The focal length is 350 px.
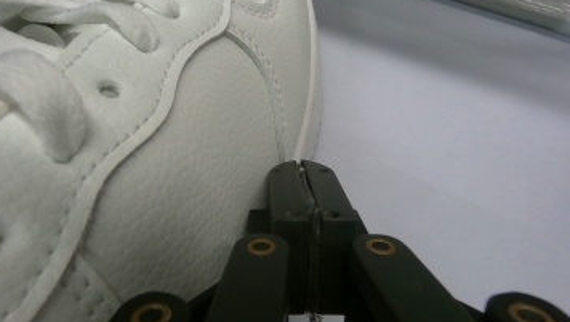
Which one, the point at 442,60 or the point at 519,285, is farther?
the point at 442,60

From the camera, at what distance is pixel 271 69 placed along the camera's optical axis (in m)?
0.119

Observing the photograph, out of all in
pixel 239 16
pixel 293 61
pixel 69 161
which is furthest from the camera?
pixel 293 61

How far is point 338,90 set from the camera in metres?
0.163

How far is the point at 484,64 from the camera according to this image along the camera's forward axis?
0.165 metres

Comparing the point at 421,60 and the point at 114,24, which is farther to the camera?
the point at 421,60

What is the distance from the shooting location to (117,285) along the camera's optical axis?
6.5 cm

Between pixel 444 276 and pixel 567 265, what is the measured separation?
0.147 ft

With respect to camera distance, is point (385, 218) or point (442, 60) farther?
point (442, 60)

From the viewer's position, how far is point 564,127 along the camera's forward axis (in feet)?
0.499

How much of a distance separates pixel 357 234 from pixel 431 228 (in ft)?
0.243

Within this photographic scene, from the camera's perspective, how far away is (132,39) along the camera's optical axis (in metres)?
0.081

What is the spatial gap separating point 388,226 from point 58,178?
0.116 metres

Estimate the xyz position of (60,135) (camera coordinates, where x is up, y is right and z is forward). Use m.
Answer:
(0.005, -0.041, 0.062)

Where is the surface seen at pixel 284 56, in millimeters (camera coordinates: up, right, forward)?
(39, 0, 131)

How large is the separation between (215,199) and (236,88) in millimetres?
33

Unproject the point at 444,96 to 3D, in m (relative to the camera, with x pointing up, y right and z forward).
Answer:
(0.029, 0.071, 0.159)

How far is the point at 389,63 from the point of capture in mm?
167

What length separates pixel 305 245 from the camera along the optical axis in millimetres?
79

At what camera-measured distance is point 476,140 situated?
151mm

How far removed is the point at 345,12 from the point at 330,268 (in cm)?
14.3

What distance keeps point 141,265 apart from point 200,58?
0.178 ft

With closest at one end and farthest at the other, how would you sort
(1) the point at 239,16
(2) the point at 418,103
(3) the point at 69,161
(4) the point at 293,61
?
(3) the point at 69,161 → (1) the point at 239,16 → (4) the point at 293,61 → (2) the point at 418,103
